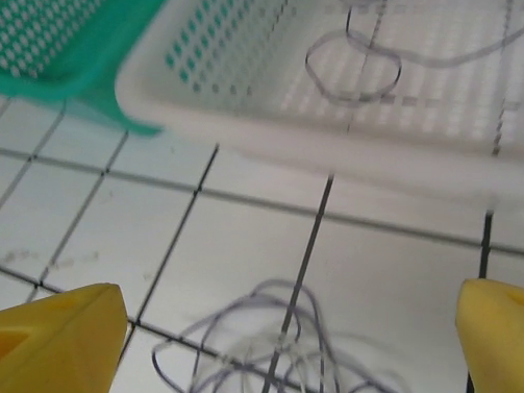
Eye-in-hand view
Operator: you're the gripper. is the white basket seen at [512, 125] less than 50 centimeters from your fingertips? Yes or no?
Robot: yes
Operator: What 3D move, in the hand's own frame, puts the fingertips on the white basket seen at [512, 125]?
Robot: 14.4 centimeters right, 2.9 centimeters down, 17.2 centimeters forward
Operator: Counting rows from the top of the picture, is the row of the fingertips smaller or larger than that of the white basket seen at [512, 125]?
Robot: larger
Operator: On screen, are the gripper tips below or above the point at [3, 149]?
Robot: below
